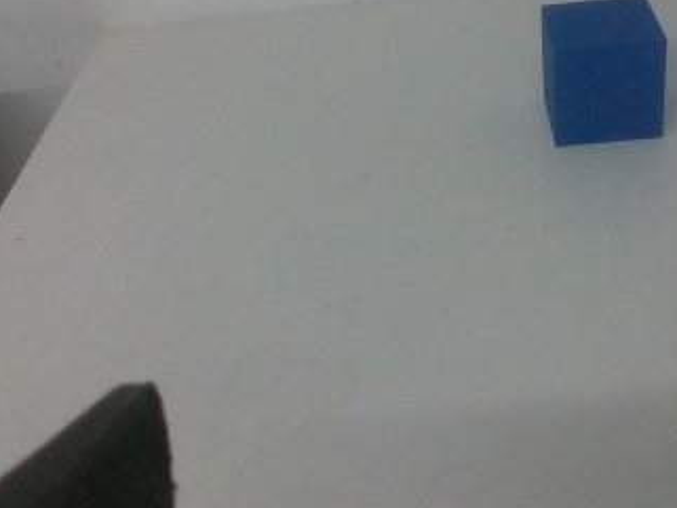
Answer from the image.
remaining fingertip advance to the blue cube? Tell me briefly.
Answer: Roughly 12.4 inches ahead of the tips.
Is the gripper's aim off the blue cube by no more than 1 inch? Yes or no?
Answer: no
